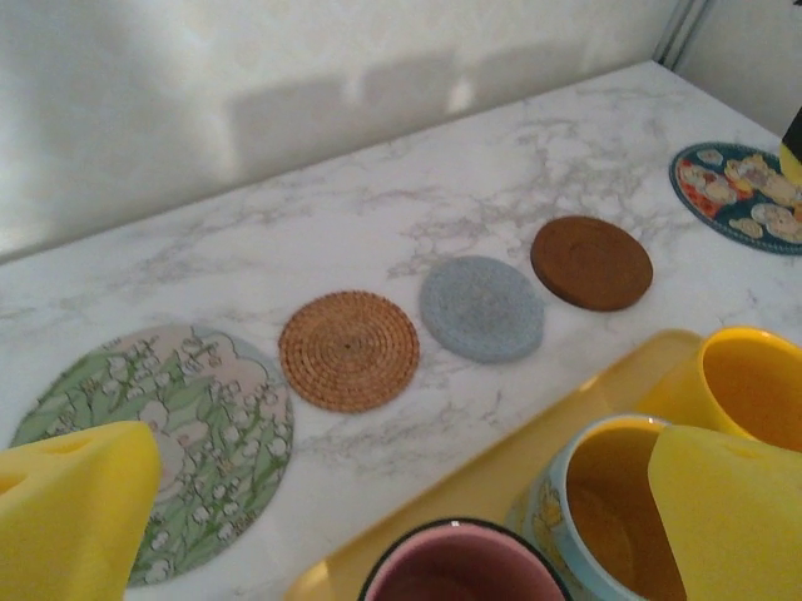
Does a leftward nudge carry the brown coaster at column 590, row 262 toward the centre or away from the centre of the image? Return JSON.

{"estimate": "toward the centre"}

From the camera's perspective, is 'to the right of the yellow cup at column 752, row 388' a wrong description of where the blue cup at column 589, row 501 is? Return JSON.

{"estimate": "yes"}

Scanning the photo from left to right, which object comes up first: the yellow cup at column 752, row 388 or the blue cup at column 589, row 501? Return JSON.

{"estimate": "the blue cup"}

